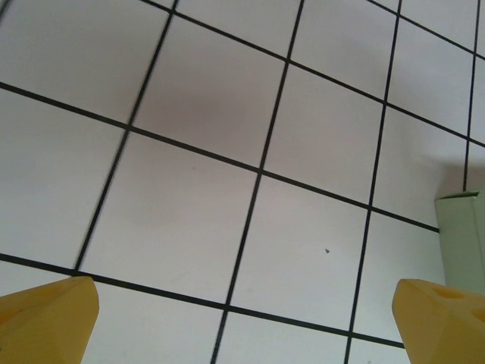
**Is the box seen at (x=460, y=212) inside 52 centimetres of the manipulator's finger tips?**
Yes

